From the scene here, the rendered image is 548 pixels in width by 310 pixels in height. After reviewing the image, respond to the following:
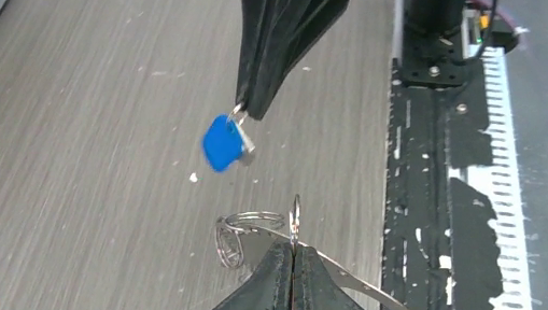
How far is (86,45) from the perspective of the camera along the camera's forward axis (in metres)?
0.59

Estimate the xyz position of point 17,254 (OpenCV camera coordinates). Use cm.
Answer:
(-24.0, 9.4, 43.9)

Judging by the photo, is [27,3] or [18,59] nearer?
[18,59]

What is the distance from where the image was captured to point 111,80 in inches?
21.92

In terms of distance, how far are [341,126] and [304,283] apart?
0.40 metres

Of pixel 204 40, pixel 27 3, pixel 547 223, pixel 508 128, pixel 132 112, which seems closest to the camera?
pixel 547 223

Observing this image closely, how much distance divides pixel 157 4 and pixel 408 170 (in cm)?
39.0

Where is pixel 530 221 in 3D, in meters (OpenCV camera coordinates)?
(0.239, 0.061, 0.416)

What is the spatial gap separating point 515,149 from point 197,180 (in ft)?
1.06

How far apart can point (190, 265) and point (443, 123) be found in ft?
0.97

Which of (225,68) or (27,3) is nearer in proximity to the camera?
(225,68)

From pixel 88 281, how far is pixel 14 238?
93mm

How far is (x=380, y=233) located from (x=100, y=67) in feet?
1.24

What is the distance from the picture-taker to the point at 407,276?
1.304 ft

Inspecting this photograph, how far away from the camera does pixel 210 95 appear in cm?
53.4

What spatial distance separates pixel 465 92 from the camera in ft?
1.66

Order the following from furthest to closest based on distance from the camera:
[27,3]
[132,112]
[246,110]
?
[27,3] > [132,112] > [246,110]

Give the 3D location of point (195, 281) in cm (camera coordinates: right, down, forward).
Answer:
(-7.0, 11.3, 41.1)

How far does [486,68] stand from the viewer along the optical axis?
0.53 metres

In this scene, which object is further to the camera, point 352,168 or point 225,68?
point 225,68

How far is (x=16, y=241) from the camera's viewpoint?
1.466ft

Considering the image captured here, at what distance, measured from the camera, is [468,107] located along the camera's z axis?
495 mm

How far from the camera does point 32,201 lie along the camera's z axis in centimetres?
47.1
